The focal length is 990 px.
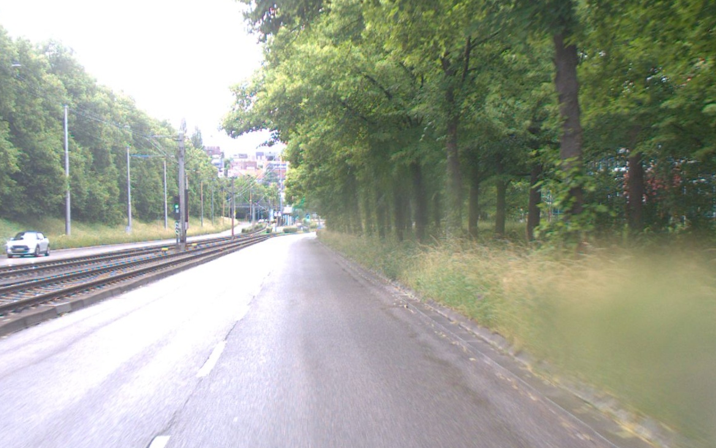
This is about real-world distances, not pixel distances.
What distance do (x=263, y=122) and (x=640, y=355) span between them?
74.7 feet

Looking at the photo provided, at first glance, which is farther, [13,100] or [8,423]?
[13,100]

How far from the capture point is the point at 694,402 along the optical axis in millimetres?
5770

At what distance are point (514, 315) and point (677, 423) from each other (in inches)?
218

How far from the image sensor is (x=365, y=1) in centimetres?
1558

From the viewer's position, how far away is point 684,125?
24.6m

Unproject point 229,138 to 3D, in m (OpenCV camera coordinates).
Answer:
(-4.01, -2.56, 30.82)

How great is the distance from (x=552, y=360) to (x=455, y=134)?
1450 centimetres

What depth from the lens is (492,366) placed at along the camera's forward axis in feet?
35.6

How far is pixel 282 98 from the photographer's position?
28003 millimetres

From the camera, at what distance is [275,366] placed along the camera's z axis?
35.9 ft

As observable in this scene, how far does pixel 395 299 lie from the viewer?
21.0 meters

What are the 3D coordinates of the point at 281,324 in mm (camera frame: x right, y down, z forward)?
(-1217, 1521, 15667)

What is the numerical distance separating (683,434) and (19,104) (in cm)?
7607

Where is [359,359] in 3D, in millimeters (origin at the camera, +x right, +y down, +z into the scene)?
(8, 1482, 11363)

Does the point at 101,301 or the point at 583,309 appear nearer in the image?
the point at 583,309

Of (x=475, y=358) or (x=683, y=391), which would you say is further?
(x=475, y=358)

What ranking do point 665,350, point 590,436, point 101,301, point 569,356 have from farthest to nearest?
1. point 101,301
2. point 569,356
3. point 590,436
4. point 665,350

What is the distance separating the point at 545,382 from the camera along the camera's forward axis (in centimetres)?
945

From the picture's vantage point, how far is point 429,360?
11446 mm

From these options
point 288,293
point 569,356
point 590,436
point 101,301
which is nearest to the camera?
point 590,436

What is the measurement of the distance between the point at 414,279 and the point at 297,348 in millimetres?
10209

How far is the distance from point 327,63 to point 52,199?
53754 mm
